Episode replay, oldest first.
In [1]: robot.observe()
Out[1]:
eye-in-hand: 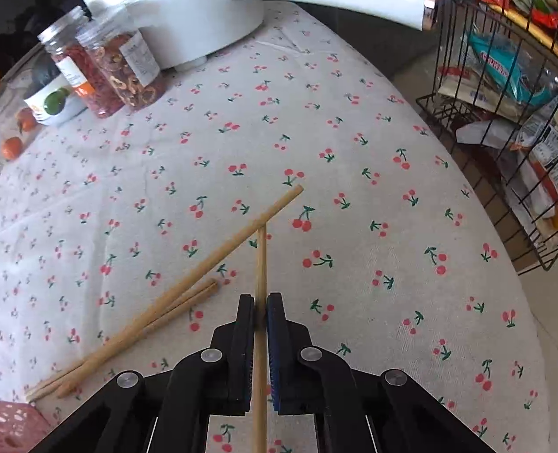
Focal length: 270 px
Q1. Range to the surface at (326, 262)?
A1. about 0.156 meters

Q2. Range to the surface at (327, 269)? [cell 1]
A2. about 0.154 meters

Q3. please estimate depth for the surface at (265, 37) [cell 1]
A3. about 0.287 meters

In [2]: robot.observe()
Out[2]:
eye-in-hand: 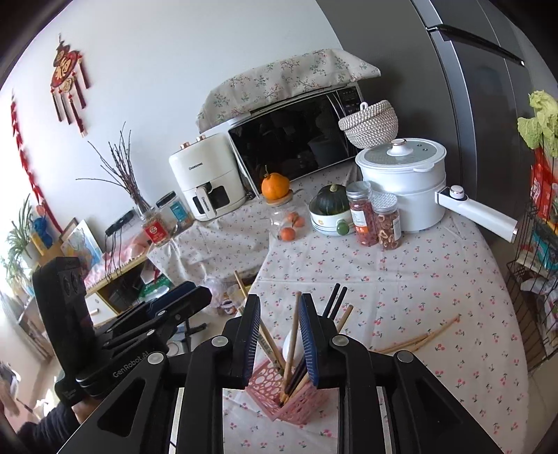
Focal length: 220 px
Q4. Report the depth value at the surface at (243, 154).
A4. about 0.615 meters

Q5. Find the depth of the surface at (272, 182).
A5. about 0.558 meters

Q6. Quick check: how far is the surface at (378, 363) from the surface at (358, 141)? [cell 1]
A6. about 0.151 meters

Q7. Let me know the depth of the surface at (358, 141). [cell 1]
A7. about 0.191 meters

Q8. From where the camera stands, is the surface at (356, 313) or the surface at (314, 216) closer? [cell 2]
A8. the surface at (356, 313)

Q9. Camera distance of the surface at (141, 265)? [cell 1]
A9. about 0.173 meters

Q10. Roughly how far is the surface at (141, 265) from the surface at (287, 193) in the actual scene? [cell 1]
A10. about 0.113 meters

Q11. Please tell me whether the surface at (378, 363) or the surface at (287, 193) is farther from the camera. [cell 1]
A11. the surface at (287, 193)

